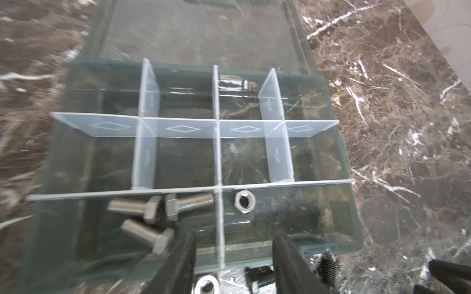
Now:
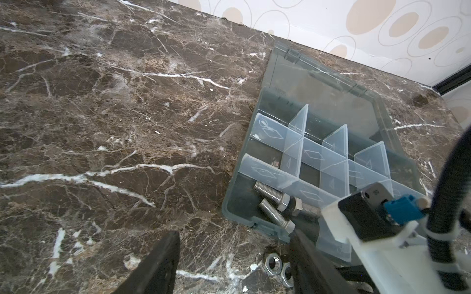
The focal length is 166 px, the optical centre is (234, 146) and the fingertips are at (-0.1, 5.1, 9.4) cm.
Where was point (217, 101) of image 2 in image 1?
[34, 104]
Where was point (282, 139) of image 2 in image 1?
[129, 127]
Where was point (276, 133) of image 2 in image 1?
[113, 124]
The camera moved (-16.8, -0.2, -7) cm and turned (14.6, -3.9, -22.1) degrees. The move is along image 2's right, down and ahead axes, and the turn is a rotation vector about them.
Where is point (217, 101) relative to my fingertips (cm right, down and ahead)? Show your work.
Match in image 1: (34, 104)
Lens distortion: small
With the camera's turn undone = (34, 104) rotated by (-14.6, 3.9, 22.1) degrees = (91, 88)
Parallax in x = 91 - 217 = -126 px
Pixels from centre = 91 - 234 = -143 px
Depth = (focal length × move right - pixels from centre × move ahead) / parallax = (166 × (-16.8) - (-143) × (-7)) / (-126) = (-2788.8 - 1001) / (-126) = -3789.8 / (-126) = 30.1 cm
Right of the camera ≈ -3.0 cm
Down from the camera ≈ -7.7 cm
Offset = (right, down, depth) - fingertips = (-3.0, -7.7, 30.1) - (-0.1, 5.1, 9.4) = (-2.9, -12.8, 20.7) cm
If I closed now, would that point be between the fingertips? no
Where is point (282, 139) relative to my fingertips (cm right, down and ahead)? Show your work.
Match in image 1: (129, 127)
Lens distortion: small
With the camera's turn undone = (129, 127) rotated by (-14.6, 3.9, 22.1) degrees = (152, 135)
Parallax in x = 152 - 282 = -130 px
Pixels from centre = 152 - 234 = -82 px
Depth = (focal length × move right - pixels from centre × move ahead) / parallax = (166 × (-16.8) - (-82) × (-7)) / (-130) = (-2788.8 - 574) / (-130) = -3362.8 / (-130) = 25.9 cm
Right of the camera ≈ 7.6 cm
Down from the camera ≈ -1.0 cm
Offset = (right, down, depth) - fingertips = (7.6, -1.0, 25.9) - (-0.1, 5.1, 9.4) = (7.7, -6.1, 16.5) cm
If I closed now, would that point be between the fingertips? no
